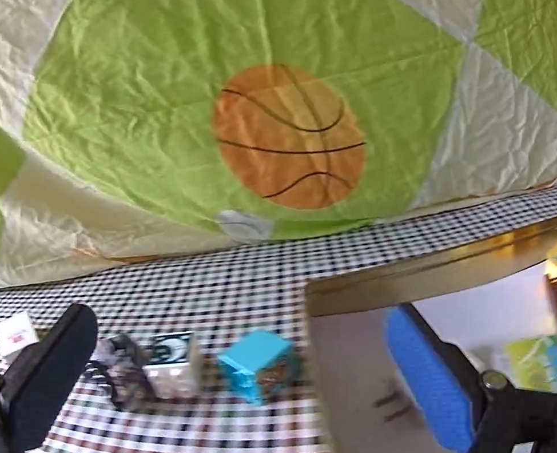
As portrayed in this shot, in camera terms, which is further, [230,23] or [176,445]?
[230,23]

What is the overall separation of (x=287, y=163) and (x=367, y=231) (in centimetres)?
14.0

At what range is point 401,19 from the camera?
1.054 ft

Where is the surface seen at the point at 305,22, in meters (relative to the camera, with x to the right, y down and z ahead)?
(0.033, -0.207, 0.314)

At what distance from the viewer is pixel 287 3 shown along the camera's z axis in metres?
0.305

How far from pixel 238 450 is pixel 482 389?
158 mm

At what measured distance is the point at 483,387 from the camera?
0.227ft

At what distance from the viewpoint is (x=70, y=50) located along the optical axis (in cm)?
29.2

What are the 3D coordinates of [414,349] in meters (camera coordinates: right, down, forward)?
(0.042, 0.037, 0.096)

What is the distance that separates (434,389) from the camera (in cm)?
8.2

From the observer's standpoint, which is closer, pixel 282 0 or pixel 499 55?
pixel 282 0

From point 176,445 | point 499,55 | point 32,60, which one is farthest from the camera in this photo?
point 499,55

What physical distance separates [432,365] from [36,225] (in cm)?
45.6

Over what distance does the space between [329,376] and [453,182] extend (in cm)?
30.1

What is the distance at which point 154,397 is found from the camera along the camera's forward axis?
0.216 metres

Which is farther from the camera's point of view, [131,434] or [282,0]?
[282,0]

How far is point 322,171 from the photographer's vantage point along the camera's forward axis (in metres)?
0.370

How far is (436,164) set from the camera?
38.4cm

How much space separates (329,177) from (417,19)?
21.2 cm

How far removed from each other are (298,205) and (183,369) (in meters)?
0.224

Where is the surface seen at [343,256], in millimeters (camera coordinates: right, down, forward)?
(71, 33, 379)

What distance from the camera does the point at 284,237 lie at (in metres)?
0.431

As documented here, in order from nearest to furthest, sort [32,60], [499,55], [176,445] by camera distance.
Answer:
[176,445], [32,60], [499,55]
